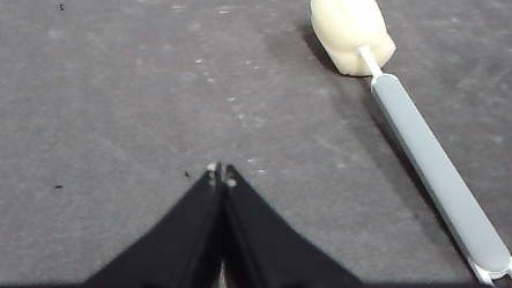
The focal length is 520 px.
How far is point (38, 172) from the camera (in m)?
0.304
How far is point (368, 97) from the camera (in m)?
0.389
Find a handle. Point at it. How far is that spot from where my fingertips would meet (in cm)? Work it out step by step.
Where the fingertips would meet: pixel (221, 183), depth ~ 13.3 cm
Handle: pixel (488, 256), depth ~ 25.4 cm
Ahead = object depth - fingertip depth = 25.4 - 13.3 = 12.1 cm
Right of the fingertips ~ 12.9 cm
Down from the fingertips ~ 6.0 cm
Straight-line distance = sqrt(ahead**2 + right**2 + down**2) = sqrt(12.1**2 + 12.9**2 + 6.0**2) = 18.7 cm
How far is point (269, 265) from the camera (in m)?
0.084
